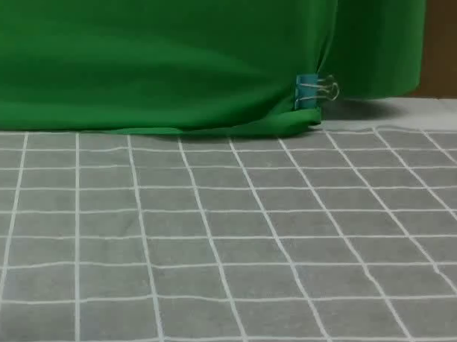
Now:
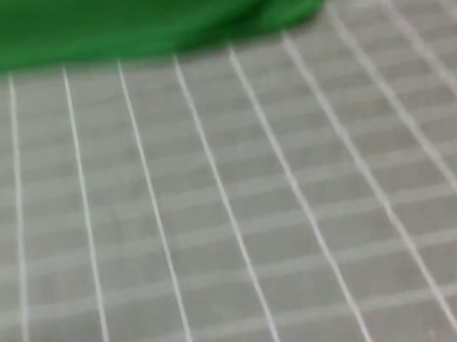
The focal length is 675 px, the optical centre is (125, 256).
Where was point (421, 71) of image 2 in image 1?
[404, 180]
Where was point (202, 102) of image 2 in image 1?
[200, 173]
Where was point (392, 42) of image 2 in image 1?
[378, 158]
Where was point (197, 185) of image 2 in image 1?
[187, 228]
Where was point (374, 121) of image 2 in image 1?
[358, 207]
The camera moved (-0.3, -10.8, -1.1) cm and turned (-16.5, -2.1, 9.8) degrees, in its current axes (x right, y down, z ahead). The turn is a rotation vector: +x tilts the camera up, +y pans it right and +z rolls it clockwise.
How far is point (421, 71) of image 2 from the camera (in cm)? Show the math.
Match in image 1: (404, 180)
Lens distortion: small
Corrected for the turn = (404, 180) rotated by (16.5, 2.1, -9.8) degrees = (424, -88)
Disparity in y = -88 - 71 = -159 px
Pixels from centre = -88 - 256 = -344 px
Depth = (focal length * move down - pixels from centre * move ahead) / disparity = (675 * (-10.8) - (-344) * (-1.1)) / (-159) = (-7290 - 378.4) / (-159) = -7668.4 / (-159) = 48.2 cm
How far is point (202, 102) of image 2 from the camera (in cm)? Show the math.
Match in image 1: (200, 173)
Lens distortion: small
Corrected for the turn = (200, 173) rotated by (16.5, 2.1, -9.8) degrees = (198, -53)
Disparity in y = -53 - 102 = -155 px
Pixels from centre = -53 - 256 = -309 px
Depth = (focal length * move down - pixels from centre * move ahead) / disparity = (675 * (-10.8) - (-309) * (-1.1)) / (-155) = (-7290 - 339.9) / (-155) = -7629.9 / (-155) = 49.2 cm
